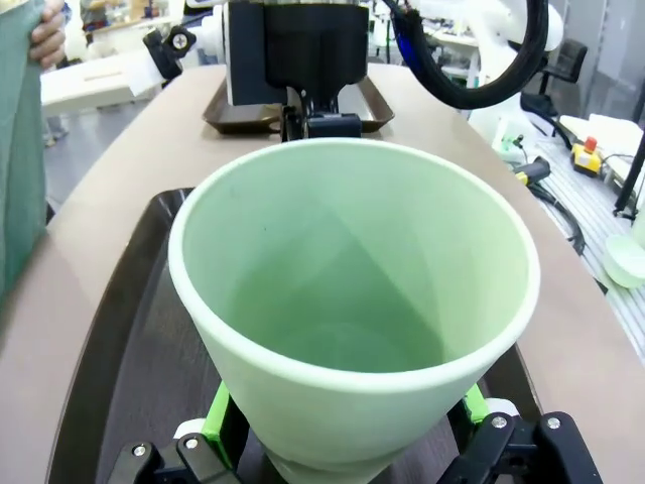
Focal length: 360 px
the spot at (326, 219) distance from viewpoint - 5.1 in
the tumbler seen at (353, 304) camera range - 5.9 in
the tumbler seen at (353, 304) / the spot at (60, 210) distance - 15.0 in
